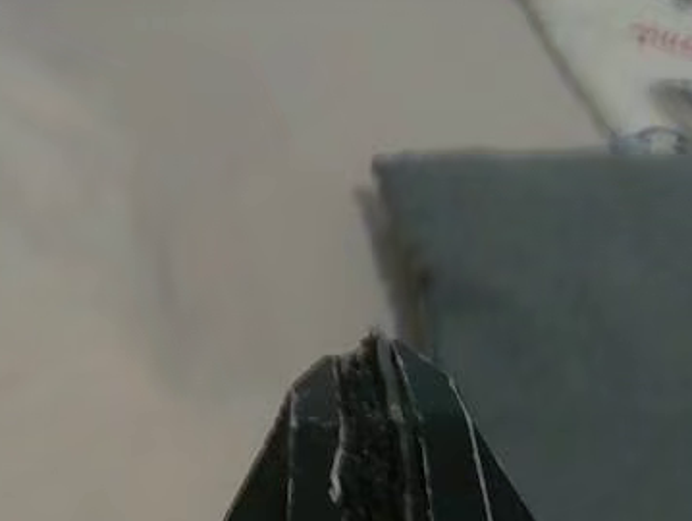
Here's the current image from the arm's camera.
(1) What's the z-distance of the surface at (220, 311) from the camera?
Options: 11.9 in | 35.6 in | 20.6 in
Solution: 20.6 in
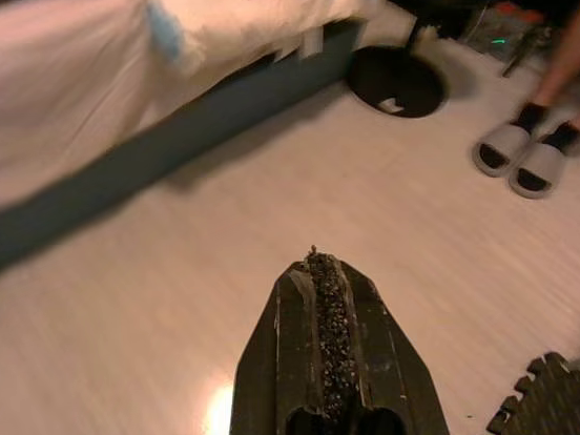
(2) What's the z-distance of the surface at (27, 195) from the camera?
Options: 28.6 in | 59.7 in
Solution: 28.6 in
